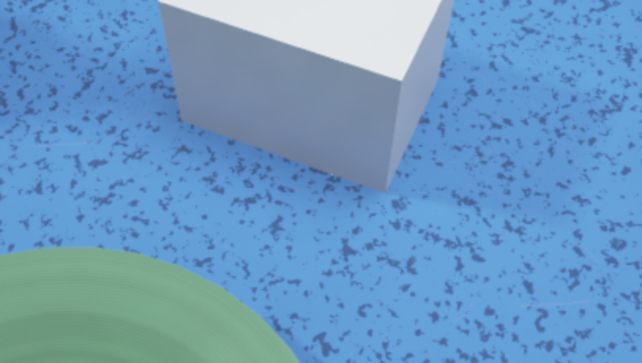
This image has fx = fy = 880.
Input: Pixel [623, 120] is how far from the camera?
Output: 30.8 cm.
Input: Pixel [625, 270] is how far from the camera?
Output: 27.6 cm.
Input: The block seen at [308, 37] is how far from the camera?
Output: 25.1 cm.
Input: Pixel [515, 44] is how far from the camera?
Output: 32.7 cm.
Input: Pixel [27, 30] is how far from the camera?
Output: 32.8 cm.
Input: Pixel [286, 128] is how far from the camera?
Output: 28.3 cm.
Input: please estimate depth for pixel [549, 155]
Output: Maybe 30.0 cm.
